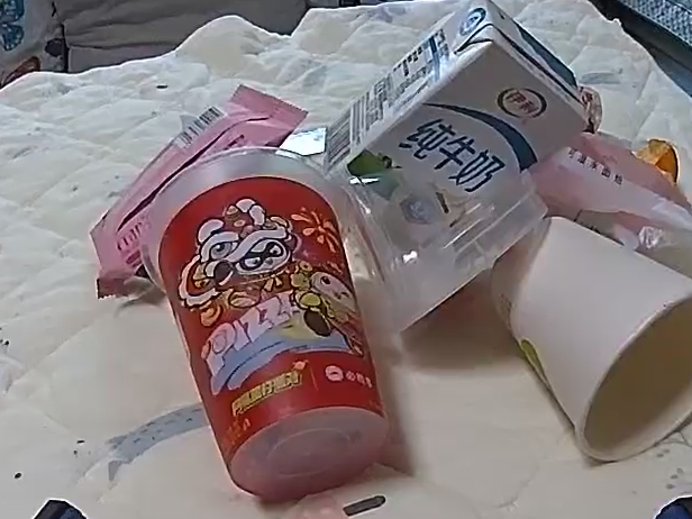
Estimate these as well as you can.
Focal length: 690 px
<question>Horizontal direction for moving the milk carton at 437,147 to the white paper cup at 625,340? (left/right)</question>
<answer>Right</answer>
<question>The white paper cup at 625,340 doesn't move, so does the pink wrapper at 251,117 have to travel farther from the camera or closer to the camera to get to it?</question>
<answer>Closer</answer>
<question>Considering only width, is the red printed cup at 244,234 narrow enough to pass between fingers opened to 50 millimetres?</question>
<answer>No</answer>
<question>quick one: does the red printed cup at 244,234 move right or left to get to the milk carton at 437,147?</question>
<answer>Right</answer>
